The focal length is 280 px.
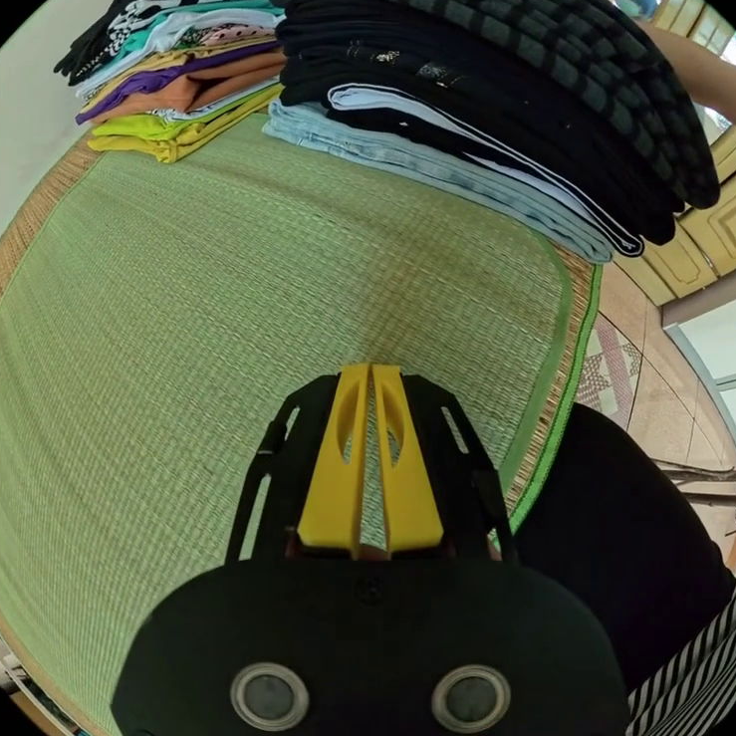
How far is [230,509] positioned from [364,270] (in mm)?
266

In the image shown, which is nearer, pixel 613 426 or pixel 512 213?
pixel 613 426

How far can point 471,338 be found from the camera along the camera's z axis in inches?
10.46

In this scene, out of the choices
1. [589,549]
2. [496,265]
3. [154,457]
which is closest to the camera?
[589,549]

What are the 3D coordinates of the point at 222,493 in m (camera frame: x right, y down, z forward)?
(-0.136, 0.115, 0.224)

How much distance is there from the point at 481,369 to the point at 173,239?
0.386 metres

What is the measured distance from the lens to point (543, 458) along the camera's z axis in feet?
0.727

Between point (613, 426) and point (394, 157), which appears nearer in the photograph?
point (613, 426)

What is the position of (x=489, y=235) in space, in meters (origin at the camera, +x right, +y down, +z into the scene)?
(0.145, -0.159, 0.296)

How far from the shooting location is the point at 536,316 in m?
0.273

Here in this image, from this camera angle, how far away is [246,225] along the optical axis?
0.929 feet

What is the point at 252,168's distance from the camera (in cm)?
30.5

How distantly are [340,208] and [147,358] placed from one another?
27.0 centimetres

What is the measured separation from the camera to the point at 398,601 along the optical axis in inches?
1.71

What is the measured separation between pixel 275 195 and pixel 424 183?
7.34 inches

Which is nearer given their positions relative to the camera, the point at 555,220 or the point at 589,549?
the point at 589,549

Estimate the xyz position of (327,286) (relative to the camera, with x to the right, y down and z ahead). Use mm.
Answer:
(-40, -81, 270)

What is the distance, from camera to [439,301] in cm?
27.3

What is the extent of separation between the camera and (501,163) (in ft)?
0.811

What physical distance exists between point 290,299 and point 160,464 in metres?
0.214

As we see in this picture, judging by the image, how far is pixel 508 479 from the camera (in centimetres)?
21.8

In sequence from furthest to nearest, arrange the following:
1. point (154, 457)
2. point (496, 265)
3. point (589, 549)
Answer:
point (496, 265)
point (154, 457)
point (589, 549)

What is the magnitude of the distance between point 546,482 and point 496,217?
1.018 feet
